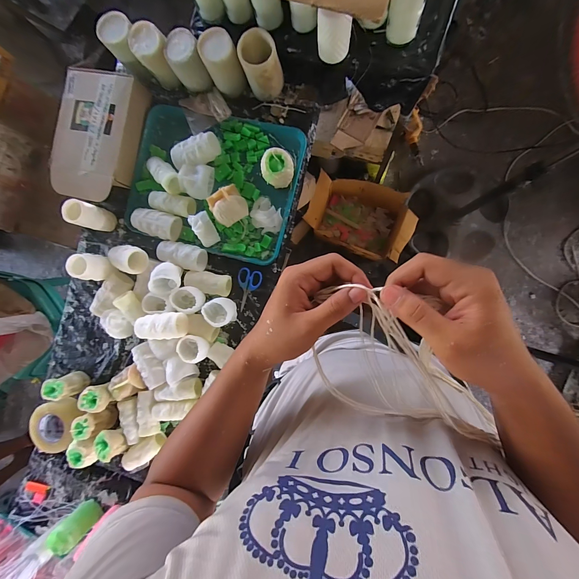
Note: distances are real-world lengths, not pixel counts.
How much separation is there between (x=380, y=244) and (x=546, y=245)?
683mm

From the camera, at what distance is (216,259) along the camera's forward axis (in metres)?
0.74

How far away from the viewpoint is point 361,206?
1.29 meters

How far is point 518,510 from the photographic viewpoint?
8.18 inches

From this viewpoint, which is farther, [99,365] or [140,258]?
[99,365]

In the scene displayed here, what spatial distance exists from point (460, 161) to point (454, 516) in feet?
4.62

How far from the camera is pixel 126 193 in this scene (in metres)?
0.75

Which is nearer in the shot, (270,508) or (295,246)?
(270,508)

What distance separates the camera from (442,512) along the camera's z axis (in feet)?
0.65

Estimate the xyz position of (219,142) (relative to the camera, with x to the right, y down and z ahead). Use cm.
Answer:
(-17.7, -37.5, 71.5)

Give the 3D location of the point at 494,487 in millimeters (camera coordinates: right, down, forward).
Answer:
(165, 159, 226)

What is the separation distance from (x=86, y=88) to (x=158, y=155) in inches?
9.09

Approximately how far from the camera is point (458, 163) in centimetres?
123.4

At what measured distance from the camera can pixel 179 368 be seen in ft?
2.25

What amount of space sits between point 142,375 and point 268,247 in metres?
0.46

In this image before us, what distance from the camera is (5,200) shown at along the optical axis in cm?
103.4

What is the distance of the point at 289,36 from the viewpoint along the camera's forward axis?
2.173 feet

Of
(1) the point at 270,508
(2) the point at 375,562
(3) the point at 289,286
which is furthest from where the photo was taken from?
(3) the point at 289,286

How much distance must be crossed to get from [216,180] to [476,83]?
1.28m

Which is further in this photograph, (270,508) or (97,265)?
(97,265)

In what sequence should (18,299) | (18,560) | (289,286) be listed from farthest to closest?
(18,299) > (18,560) > (289,286)

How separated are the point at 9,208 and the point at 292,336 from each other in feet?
4.46

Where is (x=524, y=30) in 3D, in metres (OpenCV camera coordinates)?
(1.009, -1.110, 1.204)
